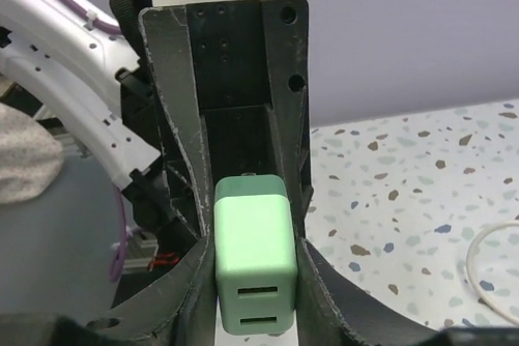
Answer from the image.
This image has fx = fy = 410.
**Question:** To grasp the green USB charger plug at [254, 233], what opening width is needed?
**Answer:** 2.4 centimetres

**Question:** The green USB charger plug at [254, 233] length?
**Answer:** 5.4 centimetres

**Question:** What distance separates the green USB charger plug at [254, 233] from the camera?
**Answer:** 12.9 centimetres

